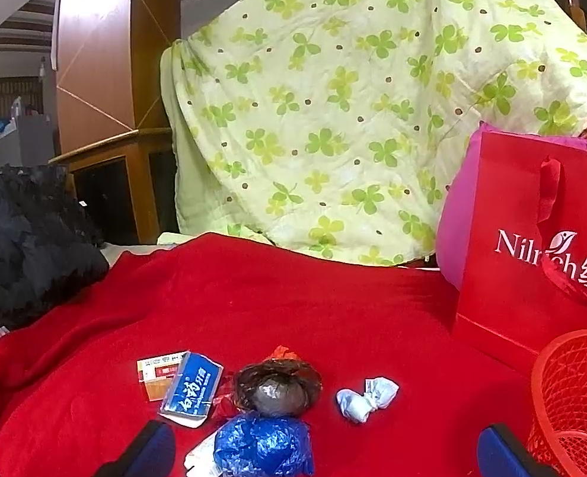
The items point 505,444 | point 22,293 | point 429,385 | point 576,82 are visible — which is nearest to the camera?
point 505,444

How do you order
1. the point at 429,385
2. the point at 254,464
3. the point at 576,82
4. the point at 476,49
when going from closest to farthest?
the point at 254,464, the point at 429,385, the point at 576,82, the point at 476,49

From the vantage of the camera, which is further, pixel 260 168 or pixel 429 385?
pixel 260 168

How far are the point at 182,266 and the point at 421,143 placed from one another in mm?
759

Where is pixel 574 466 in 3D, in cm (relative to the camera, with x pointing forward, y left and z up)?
(15.6, -19.3, -14.5)

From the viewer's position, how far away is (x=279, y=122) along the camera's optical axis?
1.161 metres

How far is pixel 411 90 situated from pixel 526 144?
741 mm

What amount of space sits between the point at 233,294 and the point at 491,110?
74.0 cm

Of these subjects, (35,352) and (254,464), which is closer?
(254,464)

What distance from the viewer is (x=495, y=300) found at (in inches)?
18.40

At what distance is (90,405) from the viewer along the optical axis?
45.7cm

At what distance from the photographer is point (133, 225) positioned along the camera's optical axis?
118.7 cm

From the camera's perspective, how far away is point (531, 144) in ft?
1.283

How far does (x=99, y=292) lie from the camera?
2.629ft

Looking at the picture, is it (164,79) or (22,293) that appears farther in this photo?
(164,79)

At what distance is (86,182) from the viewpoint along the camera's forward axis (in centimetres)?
117.9

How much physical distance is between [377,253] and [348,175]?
0.278 metres

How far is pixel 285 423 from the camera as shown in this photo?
1.074ft

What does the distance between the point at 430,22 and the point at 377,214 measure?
2.117 ft

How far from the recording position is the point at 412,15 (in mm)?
998

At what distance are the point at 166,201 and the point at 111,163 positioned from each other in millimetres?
257

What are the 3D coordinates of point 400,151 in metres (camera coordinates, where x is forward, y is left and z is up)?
(1.092, -0.326, 0.284)

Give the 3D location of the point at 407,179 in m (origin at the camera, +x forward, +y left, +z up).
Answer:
(1.084, -0.344, 0.193)
